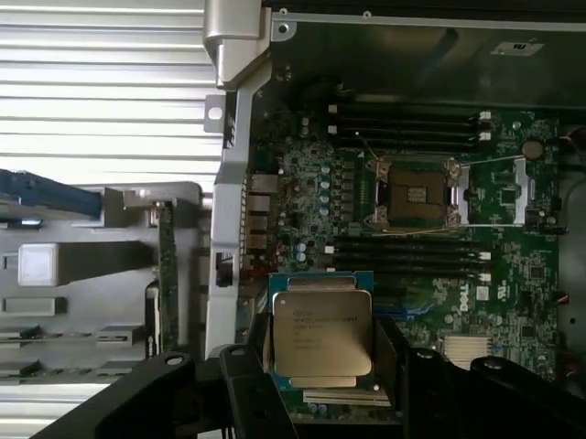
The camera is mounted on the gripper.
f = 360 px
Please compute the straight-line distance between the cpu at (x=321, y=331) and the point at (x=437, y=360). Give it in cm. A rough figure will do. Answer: 5 centimetres.
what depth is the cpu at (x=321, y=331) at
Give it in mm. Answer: 135 millimetres.
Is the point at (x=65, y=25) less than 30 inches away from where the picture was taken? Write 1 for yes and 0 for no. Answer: 1
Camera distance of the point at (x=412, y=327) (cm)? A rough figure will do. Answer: 35 centimetres.
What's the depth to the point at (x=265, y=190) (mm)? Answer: 332 millimetres.
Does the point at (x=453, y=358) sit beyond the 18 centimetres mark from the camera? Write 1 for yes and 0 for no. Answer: 1
